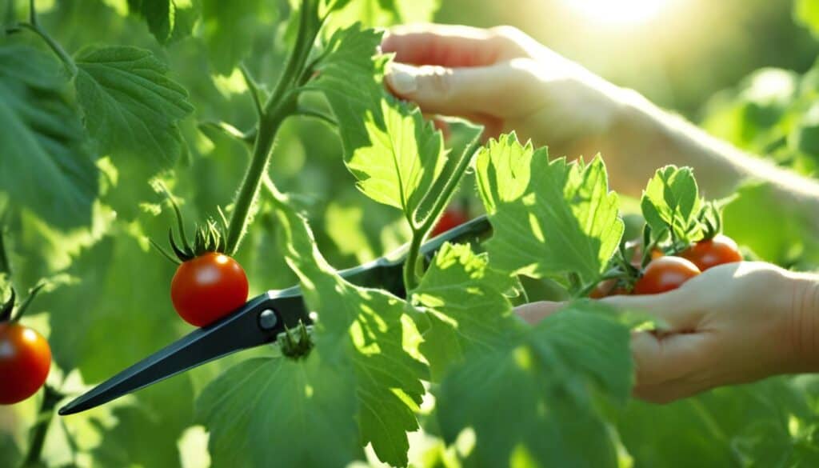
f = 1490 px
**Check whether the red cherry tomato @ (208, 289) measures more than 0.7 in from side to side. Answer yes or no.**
yes

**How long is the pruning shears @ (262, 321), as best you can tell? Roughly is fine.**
~7 in

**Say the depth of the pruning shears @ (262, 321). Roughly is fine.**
~23 in

